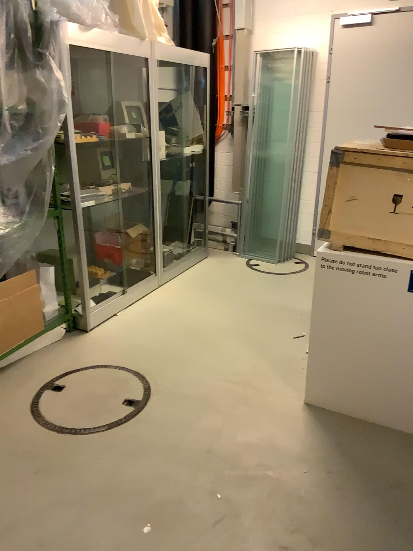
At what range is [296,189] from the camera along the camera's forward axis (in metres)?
4.80

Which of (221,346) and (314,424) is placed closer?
(314,424)

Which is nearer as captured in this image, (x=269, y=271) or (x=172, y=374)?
(x=172, y=374)

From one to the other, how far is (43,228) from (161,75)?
5.88 feet

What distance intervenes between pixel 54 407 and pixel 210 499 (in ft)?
3.44

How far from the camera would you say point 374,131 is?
14.1 feet

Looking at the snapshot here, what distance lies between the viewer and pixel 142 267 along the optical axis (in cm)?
410

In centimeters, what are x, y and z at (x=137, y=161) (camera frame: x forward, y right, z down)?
(397, -59, -94)

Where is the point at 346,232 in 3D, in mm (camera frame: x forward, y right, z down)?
(2205, 678, -178)

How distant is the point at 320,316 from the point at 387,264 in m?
0.43

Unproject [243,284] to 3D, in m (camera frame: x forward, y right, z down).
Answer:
(4.19, 0.34, 0.13)

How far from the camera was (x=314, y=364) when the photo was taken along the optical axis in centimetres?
243

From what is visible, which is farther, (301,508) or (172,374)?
(172,374)

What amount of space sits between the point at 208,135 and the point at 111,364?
105 inches

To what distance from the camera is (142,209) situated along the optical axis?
398 cm

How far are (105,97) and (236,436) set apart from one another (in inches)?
131

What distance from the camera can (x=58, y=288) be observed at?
126 inches

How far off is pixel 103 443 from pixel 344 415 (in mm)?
1236

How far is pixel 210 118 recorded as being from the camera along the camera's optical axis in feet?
15.1

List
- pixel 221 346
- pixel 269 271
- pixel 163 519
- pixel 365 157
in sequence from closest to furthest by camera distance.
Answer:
pixel 163 519 → pixel 365 157 → pixel 221 346 → pixel 269 271

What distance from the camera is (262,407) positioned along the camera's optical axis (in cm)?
248

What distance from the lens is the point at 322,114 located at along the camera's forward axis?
4.56 m

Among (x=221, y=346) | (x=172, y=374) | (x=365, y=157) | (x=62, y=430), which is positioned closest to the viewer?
(x=365, y=157)
